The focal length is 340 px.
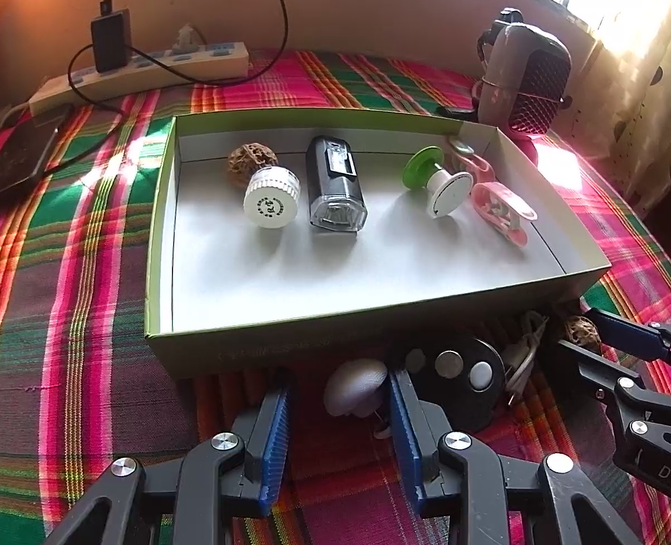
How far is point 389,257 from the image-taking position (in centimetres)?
17.6

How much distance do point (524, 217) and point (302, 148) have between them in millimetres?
147

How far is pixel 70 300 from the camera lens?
13.0 centimetres

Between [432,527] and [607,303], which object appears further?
[607,303]

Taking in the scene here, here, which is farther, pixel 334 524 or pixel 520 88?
pixel 520 88

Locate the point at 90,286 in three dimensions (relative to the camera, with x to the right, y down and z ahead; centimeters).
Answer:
(-12.0, 0.5, 13.7)

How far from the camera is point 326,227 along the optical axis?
0.18 meters

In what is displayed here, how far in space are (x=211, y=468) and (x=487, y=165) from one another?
240 mm

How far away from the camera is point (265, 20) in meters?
0.37

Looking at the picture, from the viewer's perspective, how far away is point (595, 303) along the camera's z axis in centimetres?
18.7

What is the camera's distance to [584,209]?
270 mm

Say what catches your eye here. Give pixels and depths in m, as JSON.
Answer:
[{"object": "black round remote", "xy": [460, 372], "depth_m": 0.114}]

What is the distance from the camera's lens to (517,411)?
0.13 meters

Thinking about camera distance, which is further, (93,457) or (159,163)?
(159,163)

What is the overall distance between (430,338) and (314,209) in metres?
0.09

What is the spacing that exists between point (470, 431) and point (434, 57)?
0.55 meters

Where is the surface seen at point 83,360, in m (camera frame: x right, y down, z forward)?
(-0.108, 0.036, 0.115)

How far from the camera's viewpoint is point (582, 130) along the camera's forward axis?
22.34 inches
